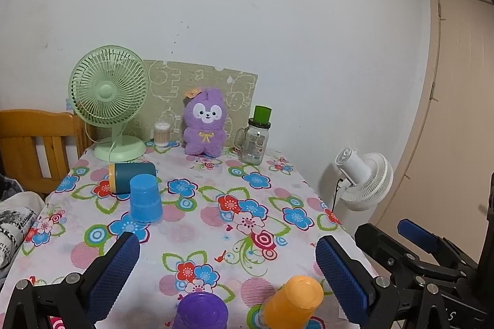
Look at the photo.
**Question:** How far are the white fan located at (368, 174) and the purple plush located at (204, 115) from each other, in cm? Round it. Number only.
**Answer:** 71

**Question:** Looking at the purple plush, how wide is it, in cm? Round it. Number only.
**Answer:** 12

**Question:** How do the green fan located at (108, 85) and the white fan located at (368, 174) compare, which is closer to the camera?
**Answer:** green fan

